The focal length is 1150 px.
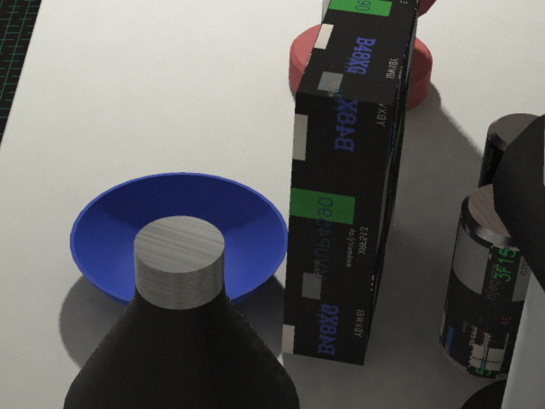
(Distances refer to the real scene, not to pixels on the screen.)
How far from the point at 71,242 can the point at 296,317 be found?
172 mm

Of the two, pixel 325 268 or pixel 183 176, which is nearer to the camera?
pixel 325 268

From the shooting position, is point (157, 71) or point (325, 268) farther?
point (157, 71)

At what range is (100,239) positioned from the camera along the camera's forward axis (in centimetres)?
84.6

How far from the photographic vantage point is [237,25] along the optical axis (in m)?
1.156

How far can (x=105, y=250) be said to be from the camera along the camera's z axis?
33.21 inches

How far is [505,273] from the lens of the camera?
70.9cm

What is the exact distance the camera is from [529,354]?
617mm

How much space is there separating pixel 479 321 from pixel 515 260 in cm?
5.7

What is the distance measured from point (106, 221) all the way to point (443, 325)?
26.1cm

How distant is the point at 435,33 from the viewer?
1158 mm

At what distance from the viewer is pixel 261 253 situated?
84.4cm

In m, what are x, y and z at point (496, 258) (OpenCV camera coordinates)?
(0.138, 0.033, 0.705)

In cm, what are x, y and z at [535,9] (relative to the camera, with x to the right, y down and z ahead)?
(27.7, -20.6, 120.8)

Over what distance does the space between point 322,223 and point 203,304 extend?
13.18 inches

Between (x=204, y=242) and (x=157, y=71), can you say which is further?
(x=157, y=71)

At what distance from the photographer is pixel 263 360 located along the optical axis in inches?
16.23
